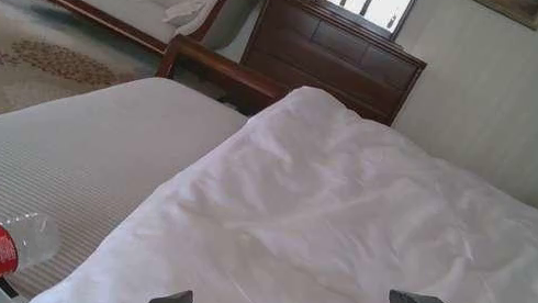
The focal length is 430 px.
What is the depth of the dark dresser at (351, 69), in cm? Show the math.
True size ≈ 111.3 cm
Endpoints: (257, 22), (406, 97)
Apparent size = √((406 - 257)² + (97 - 22)²) = 167 px
Depth = focal length × true size / apparent size = 430 × 111.3 / 167 = 286.6 cm
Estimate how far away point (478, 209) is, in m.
1.09
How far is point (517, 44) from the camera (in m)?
3.03
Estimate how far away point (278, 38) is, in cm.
288.9
